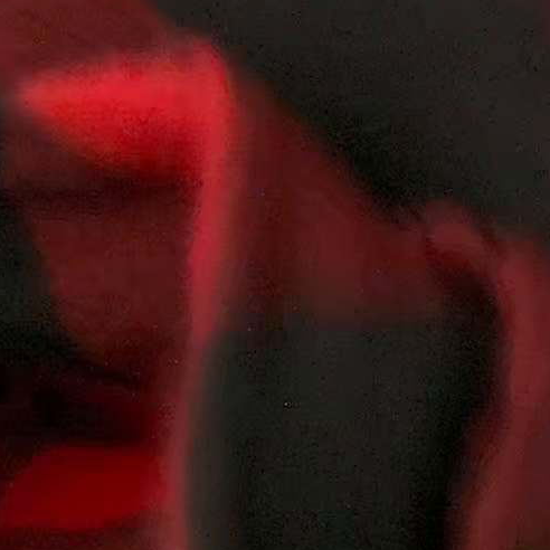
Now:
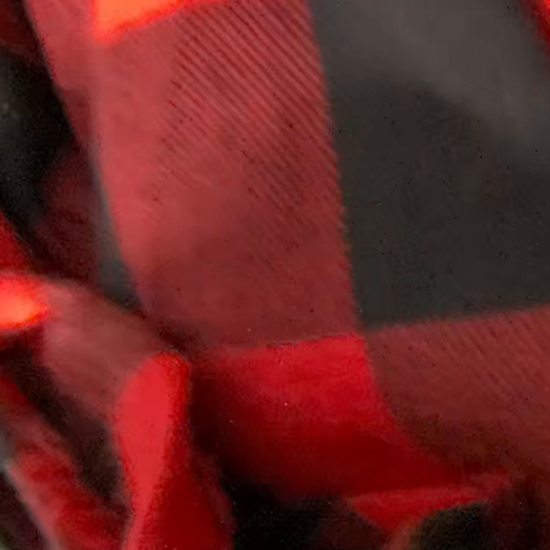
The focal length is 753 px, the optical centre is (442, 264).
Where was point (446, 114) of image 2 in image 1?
moved
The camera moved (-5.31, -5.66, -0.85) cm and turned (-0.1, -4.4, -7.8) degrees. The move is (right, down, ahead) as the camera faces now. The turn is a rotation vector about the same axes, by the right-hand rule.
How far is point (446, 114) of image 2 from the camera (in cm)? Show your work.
Match in image 1: it moved, so can't triangulate
Depth: about 7.8 cm
